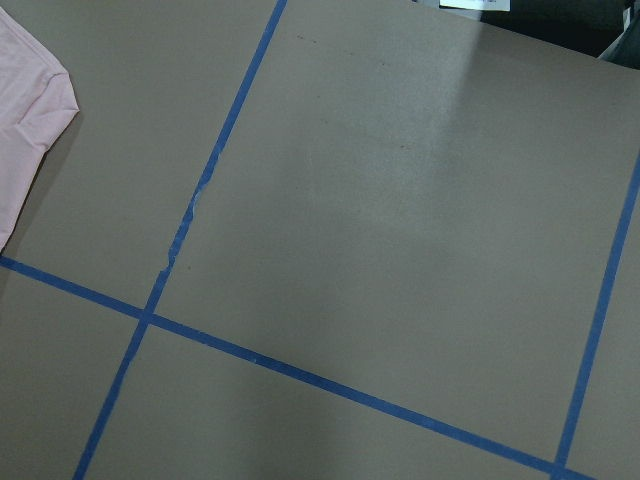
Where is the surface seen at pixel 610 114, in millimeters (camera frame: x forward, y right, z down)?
(467, 293, -126)

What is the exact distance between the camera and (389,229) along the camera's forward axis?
17.76 inches

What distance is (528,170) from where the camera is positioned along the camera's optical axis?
0.459 metres

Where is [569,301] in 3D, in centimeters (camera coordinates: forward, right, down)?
(43.6, 23.4, 5.9)

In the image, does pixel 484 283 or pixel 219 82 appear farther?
pixel 219 82

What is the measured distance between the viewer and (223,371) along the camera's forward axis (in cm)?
43.1

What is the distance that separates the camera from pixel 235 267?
0.448m

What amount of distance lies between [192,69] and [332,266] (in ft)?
0.834

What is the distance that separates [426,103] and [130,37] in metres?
0.321

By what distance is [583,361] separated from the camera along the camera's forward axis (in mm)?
426

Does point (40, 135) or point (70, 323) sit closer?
point (70, 323)

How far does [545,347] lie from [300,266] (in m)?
0.241

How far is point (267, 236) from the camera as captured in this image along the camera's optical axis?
1.484 feet

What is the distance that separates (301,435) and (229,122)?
0.312 m

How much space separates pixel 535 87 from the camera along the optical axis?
18.63 inches

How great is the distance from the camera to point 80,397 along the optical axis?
0.429m

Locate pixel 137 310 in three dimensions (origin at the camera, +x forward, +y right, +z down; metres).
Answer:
(0.442, -0.176, 0.069)

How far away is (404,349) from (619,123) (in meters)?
0.315

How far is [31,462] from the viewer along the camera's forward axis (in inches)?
16.51

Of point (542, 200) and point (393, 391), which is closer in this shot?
point (393, 391)

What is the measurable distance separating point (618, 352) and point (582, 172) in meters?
0.174
